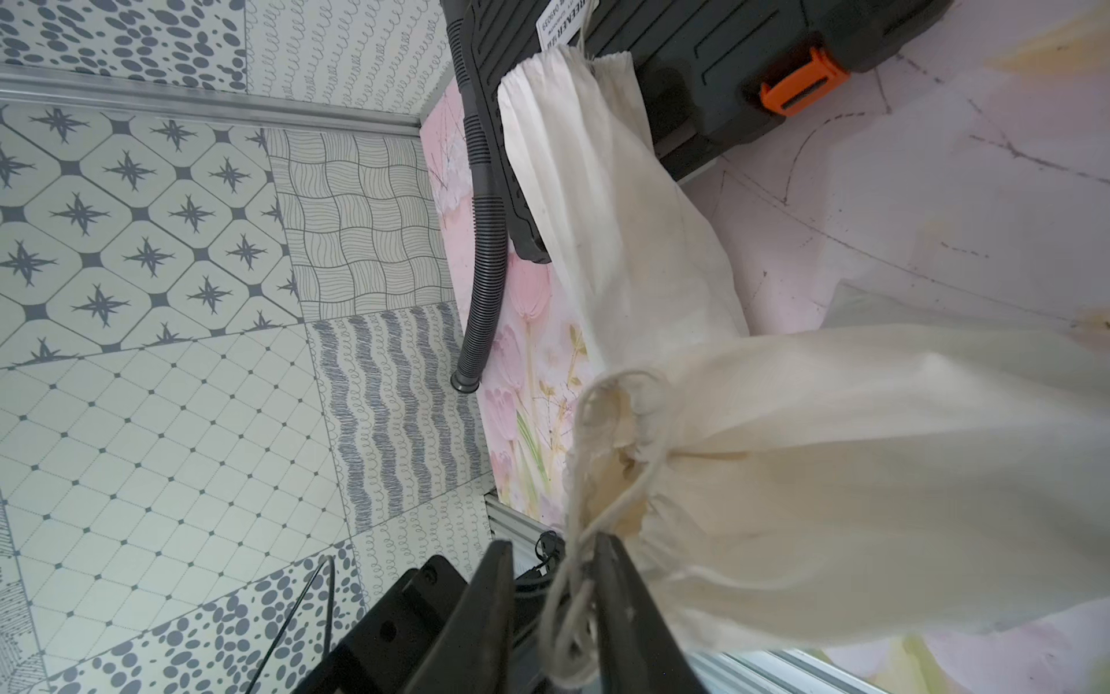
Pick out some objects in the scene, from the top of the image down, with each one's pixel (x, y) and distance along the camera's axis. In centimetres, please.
- black plastic toolbox: [703, 67], 24.5 cm
- black corrugated hose: [491, 251], 56.6 cm

